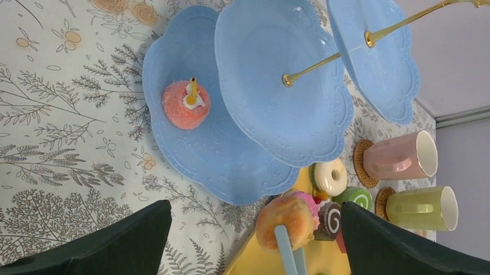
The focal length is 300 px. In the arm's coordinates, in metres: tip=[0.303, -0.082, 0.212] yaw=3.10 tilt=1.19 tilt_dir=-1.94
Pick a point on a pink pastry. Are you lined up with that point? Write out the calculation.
Pink pastry: at (186, 115)
Going straight down, the gripper lands at: (133, 217)
Gap right in the picture ~ 0.036 m
Gap up in the picture ~ 0.111 m
Picture right, in the arm's axes = (cos(yaw), sin(yaw)) = (cos(3.10), sin(3.10)) = (-0.999, 0.042)
Picture up, in the arm's axes = (-sin(yaw), cos(yaw)) = (-0.042, -0.999)
Move = gap right * picture right + gap up * picture up = 0.036 * (-0.999, 0.042) + 0.111 * (-0.042, -0.999) = (-0.041, -0.109) m
New position = tip + move = (0.303, -0.082) + (-0.041, -0.109) = (0.262, -0.191) m
Length of the move = sqrt((-0.041)**2 + (-0.109)**2) = 0.116 m
Lined up (within 0.02 m)? 0.116 >= 0.02, so no
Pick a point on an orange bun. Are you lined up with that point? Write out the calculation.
Orange bun: at (286, 211)
Going straight down, the gripper lands at: (133, 217)
Gap right in the picture ~ 0.117 m
Gap up in the picture ~ 0.006 m
Picture right, in the arm's axes = (cos(yaw), sin(yaw)) = (cos(3.10), sin(3.10)) = (-0.999, 0.042)
Picture up, in the arm's axes = (-sin(yaw), cos(yaw)) = (-0.042, -0.999)
Move = gap right * picture right + gap up * picture up = 0.117 * (-0.999, 0.042) + 0.006 * (-0.042, -0.999) = (-0.117, -0.001) m
New position = tip + move = (0.303, -0.082) + (-0.117, -0.001) = (0.186, -0.083) m
Length of the move = sqrt((-0.117)**2 + (-0.001)**2) = 0.117 m
Lined up (within 0.02 m)? 0.117 >= 0.02, so no
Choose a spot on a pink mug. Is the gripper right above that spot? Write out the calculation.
Pink mug: at (399, 158)
Going straight down, the gripper lands at: (133, 217)
Gap right in the picture ~ 0.396 m
Gap up in the picture ~ 0.108 m
Picture right, in the arm's axes = (cos(yaw), sin(yaw)) = (cos(3.10), sin(3.10)) = (-0.999, 0.042)
Picture up, in the arm's axes = (-sin(yaw), cos(yaw)) = (-0.042, -0.999)
Move = gap right * picture right + gap up * picture up = 0.396 * (-0.999, 0.042) + 0.108 * (-0.042, -0.999) = (-0.400, -0.091) m
New position = tip + move = (0.303, -0.082) + (-0.400, -0.091) = (-0.097, -0.173) m
Length of the move = sqrt((-0.400)**2 + (-0.091)**2) = 0.410 m
Lined up (within 0.02 m)? 0.410 >= 0.02, so no
